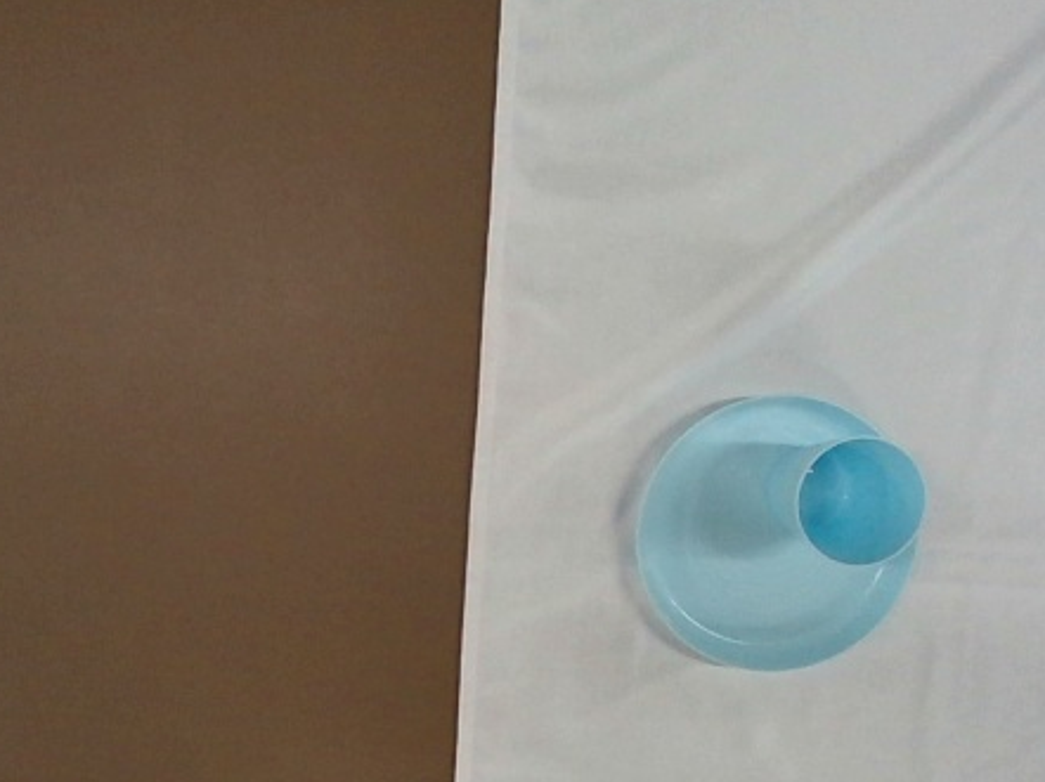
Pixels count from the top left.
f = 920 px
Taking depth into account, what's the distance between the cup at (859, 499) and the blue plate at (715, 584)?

roughly 10.9 cm

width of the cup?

roughly 10.3 cm

